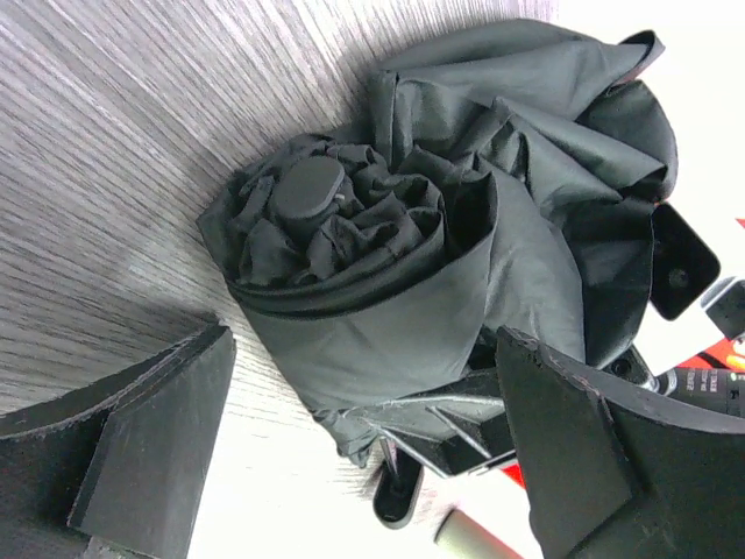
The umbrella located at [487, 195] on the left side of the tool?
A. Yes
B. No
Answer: B
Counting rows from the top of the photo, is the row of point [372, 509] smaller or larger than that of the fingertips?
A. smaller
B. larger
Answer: B
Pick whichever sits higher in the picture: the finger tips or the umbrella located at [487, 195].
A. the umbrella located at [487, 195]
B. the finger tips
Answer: A
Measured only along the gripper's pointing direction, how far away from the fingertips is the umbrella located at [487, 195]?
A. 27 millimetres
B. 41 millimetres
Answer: A
